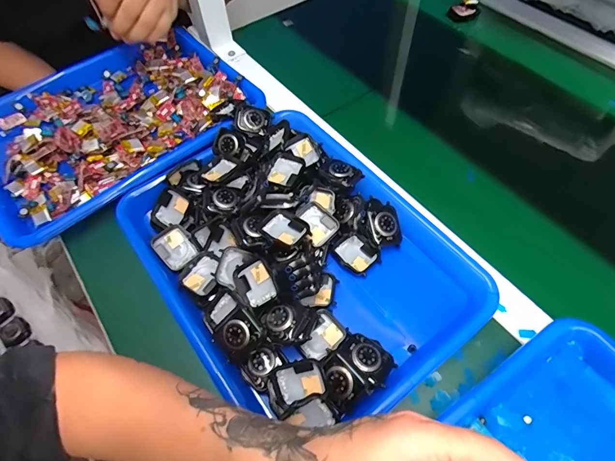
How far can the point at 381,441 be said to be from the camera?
19.2 centimetres

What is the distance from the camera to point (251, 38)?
0.642 m

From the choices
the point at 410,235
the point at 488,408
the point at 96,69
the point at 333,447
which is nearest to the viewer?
the point at 333,447

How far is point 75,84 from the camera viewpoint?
1.730ft

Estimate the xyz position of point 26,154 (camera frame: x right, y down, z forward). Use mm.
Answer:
(-340, -92, 457)

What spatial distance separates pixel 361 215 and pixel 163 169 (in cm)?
23.1

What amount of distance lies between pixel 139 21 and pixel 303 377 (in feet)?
1.502

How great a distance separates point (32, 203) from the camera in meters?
0.423

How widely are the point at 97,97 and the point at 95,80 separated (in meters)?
0.029

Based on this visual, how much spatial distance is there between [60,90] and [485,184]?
0.995m

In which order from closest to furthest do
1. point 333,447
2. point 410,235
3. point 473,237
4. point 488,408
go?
point 333,447, point 488,408, point 410,235, point 473,237

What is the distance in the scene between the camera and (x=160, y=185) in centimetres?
42.1

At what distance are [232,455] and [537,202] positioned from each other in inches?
41.32

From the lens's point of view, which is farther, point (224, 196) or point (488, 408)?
point (224, 196)

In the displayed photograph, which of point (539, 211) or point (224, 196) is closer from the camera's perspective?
point (224, 196)

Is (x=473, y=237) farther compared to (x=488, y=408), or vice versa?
(x=473, y=237)

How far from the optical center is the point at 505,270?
3.680ft

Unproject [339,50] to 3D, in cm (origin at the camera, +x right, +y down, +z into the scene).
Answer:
(6.8, -38.2, 80.1)

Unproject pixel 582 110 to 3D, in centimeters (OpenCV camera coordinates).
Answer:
(45.3, -19.8, 62.2)

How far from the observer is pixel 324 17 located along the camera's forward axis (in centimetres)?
71.3

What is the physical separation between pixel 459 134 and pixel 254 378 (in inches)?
34.87

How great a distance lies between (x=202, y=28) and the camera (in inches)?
22.58

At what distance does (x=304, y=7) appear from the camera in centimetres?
66.6
